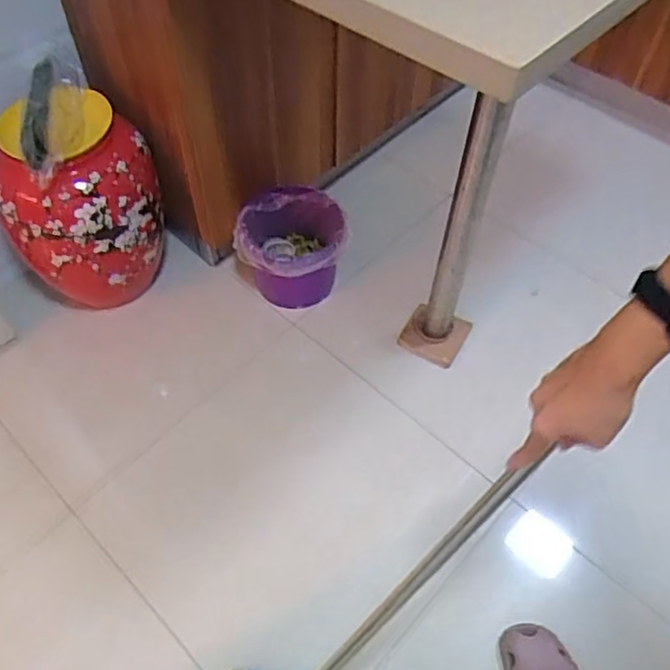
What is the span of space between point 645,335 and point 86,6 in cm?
108.1

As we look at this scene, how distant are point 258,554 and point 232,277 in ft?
2.102

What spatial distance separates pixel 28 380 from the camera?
1369 mm

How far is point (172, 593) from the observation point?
3.734ft

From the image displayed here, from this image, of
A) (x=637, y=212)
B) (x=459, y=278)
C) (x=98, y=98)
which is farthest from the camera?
(x=637, y=212)

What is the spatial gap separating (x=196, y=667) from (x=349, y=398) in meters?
0.614

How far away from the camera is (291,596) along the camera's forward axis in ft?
3.895

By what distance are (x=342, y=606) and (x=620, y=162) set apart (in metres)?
1.420

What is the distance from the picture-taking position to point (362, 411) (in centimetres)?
144.3

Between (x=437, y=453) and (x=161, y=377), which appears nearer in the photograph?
(x=437, y=453)

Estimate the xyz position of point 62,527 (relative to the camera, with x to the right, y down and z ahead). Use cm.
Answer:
(-50.2, 35.5, 118.4)

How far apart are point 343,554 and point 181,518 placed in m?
0.319

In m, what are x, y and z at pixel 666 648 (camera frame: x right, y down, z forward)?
(0.651, 0.615, 1.302)

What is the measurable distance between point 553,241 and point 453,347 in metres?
0.535

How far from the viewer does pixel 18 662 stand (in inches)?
40.98

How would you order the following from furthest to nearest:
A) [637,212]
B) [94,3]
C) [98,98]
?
[637,212], [98,98], [94,3]

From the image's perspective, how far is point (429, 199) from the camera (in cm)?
189.4

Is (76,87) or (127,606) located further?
(76,87)

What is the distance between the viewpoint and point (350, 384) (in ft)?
4.810

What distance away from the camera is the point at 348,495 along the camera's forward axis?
1.330 m

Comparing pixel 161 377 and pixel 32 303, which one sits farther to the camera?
pixel 161 377

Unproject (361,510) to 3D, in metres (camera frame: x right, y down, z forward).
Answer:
(0.054, 0.354, 1.312)

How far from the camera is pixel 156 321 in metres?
1.481
